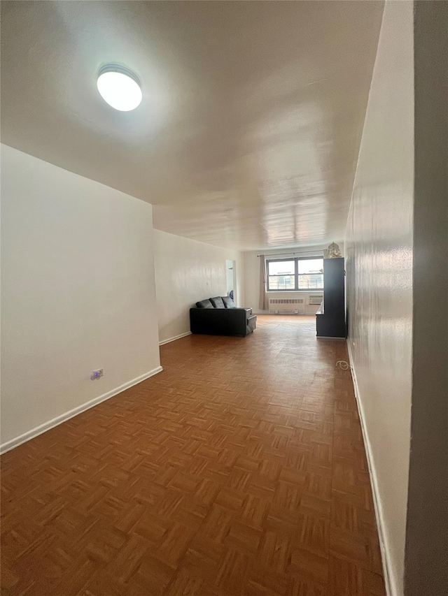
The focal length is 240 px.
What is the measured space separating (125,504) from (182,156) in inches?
99.1

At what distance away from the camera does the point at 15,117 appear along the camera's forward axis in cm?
157

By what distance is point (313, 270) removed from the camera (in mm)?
8633

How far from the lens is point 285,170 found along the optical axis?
243 centimetres

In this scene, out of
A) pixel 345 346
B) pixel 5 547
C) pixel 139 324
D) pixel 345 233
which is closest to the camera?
pixel 5 547

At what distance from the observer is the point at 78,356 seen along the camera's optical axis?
2428 mm

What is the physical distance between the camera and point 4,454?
74.0 inches

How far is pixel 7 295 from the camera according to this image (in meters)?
1.92

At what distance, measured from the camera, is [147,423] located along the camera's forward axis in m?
2.22

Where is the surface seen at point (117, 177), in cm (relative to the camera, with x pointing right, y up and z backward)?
(-109, 124, -249)

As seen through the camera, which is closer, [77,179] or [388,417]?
[388,417]

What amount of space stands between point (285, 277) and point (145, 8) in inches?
335

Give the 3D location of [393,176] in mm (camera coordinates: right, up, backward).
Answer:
(599, 429, -858)

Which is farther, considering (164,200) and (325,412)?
(164,200)

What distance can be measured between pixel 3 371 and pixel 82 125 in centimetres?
192

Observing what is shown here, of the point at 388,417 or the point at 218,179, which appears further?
the point at 218,179

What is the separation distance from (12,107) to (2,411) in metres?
2.13

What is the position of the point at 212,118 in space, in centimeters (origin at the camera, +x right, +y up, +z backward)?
(-8, 118, -159)

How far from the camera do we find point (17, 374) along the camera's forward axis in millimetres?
1978

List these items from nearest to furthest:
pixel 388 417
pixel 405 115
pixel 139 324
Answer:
pixel 405 115
pixel 388 417
pixel 139 324

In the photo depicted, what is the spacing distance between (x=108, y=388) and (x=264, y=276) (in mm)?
7195

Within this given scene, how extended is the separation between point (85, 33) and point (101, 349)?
8.10ft

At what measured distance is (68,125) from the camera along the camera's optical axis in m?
1.66
